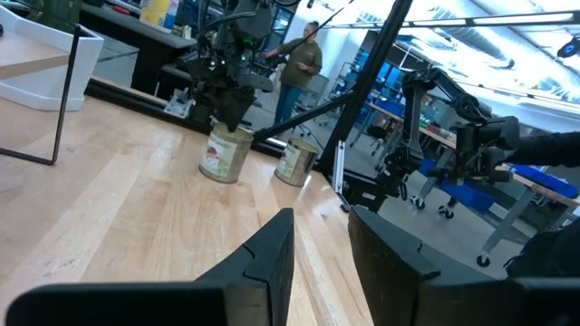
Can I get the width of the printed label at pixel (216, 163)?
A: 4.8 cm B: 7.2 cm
A
